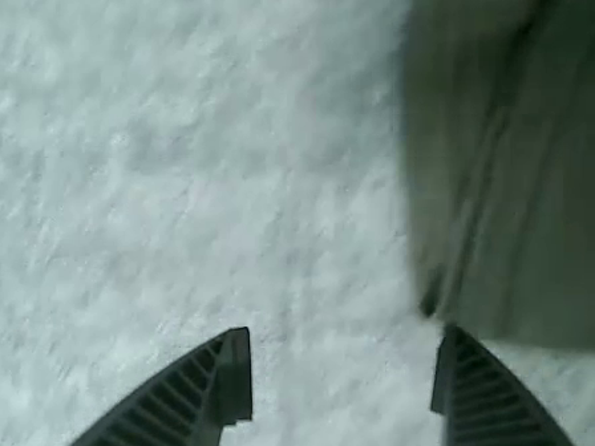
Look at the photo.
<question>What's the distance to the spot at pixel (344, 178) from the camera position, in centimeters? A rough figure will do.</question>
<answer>22</answer>
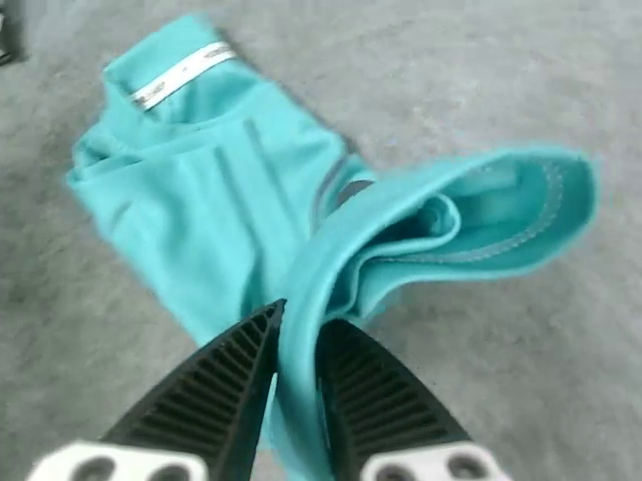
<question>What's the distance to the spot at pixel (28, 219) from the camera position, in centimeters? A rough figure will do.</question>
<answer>24</answer>
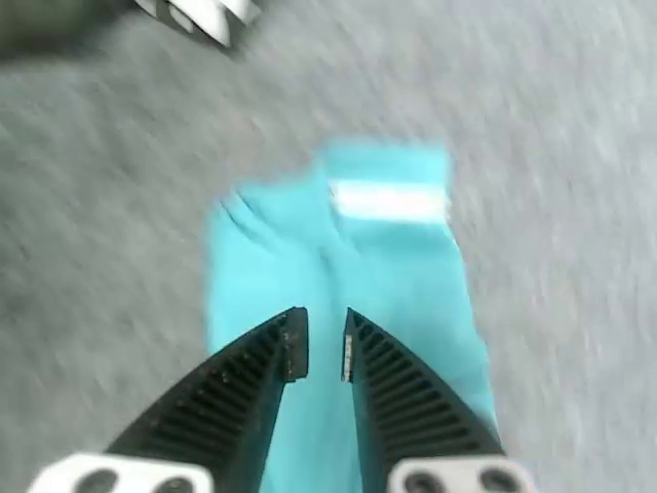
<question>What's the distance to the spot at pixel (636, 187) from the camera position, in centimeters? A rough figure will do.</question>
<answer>26</answer>
